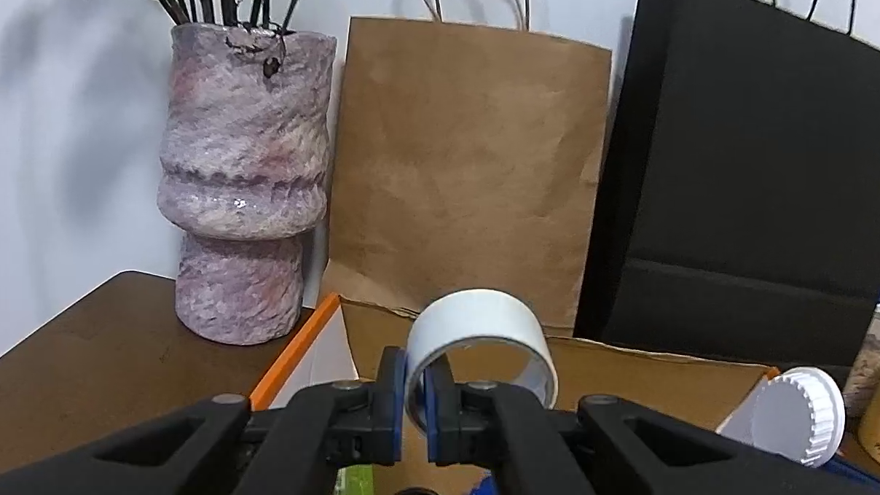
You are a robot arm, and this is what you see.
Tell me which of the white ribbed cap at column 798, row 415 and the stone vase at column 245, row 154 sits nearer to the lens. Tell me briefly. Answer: The nearer one is the white ribbed cap.
